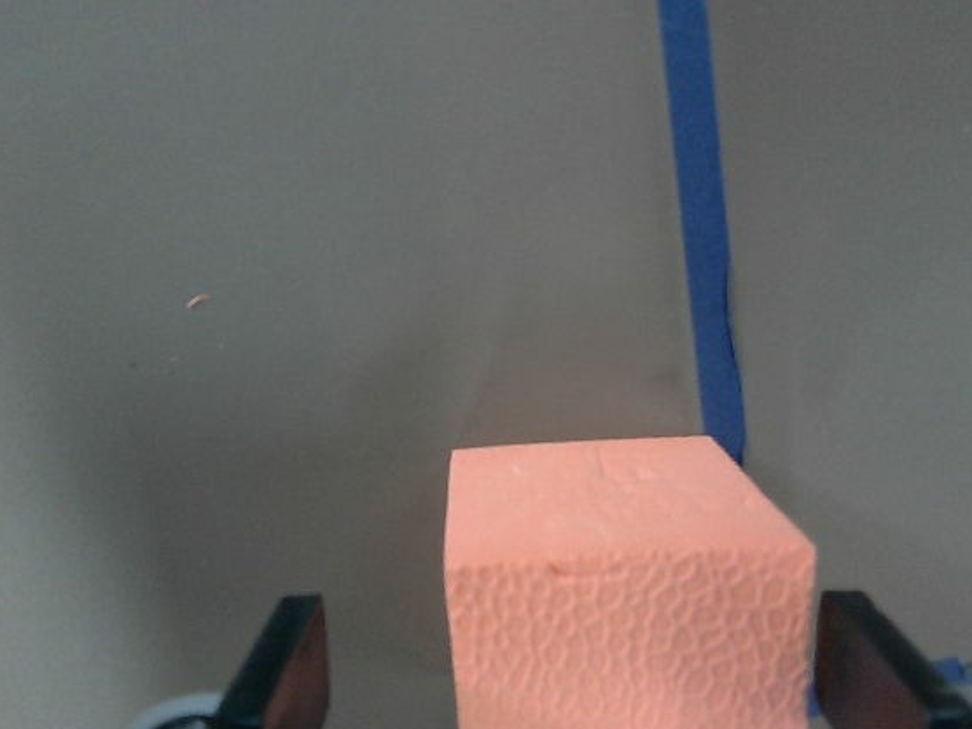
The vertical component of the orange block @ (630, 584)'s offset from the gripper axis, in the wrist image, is 0.7in up.
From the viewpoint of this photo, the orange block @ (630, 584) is 5.1in away.
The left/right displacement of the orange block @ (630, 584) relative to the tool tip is 0.3in to the right.
